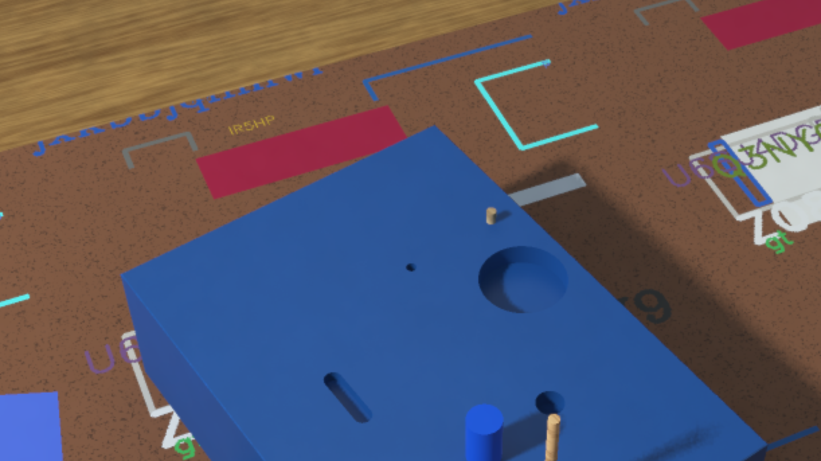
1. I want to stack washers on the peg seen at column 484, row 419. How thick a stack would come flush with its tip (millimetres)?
21 millimetres.
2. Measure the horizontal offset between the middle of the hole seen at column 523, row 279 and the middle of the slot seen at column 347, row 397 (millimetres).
88 millimetres.
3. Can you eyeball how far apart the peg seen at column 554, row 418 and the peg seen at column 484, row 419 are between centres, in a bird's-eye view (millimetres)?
32 millimetres.
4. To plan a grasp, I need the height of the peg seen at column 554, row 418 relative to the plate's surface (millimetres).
53 millimetres.
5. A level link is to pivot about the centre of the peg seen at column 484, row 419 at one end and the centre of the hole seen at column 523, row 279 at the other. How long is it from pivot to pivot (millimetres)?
86 millimetres.
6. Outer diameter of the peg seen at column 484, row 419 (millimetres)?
13 millimetres.
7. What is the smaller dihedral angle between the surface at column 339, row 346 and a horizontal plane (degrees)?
0°.
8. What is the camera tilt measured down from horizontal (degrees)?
46°.
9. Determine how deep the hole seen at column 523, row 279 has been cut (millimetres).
10 millimetres.
